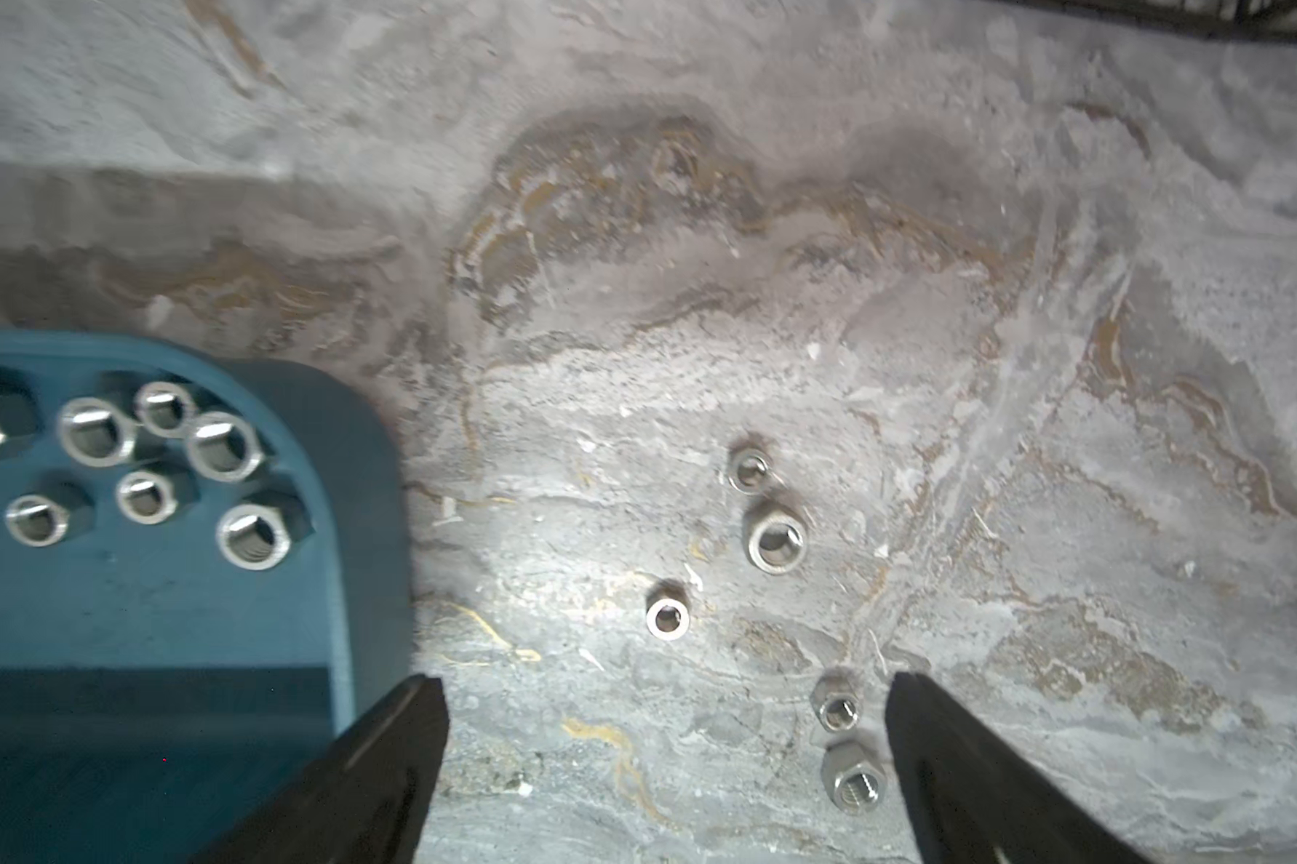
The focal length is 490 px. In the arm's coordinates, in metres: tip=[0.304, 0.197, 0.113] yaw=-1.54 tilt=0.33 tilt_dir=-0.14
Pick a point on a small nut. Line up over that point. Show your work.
Small nut: pixel (836, 695)
Spot straight below the gripper: (659, 519)
Offset right in the picture ≈ 0.076 m
Offset up in the picture ≈ -0.073 m
Picture right, in the arm's axes = (cos(yaw), sin(yaw)) = (cos(-1.54), sin(-1.54)) = (0.031, -1.000)
Picture up, in the arm's axes = (-sin(yaw), cos(yaw)) = (1.000, 0.031)
Move = offset right × picture right + offset up × picture up = 0.076 × (0.031, -1.000) + (-0.073) × (1.000, 0.031) = (-0.071, -0.078) m
Goal = tip + move = (0.304, 0.197) + (-0.071, -0.078) = (0.233, 0.119) m
Distance to move = √((-0.071)² + (-0.078)²) = 0.105 m
Lined up before moving (within 0.02 m)? 0.105 ≥ 0.02, so no
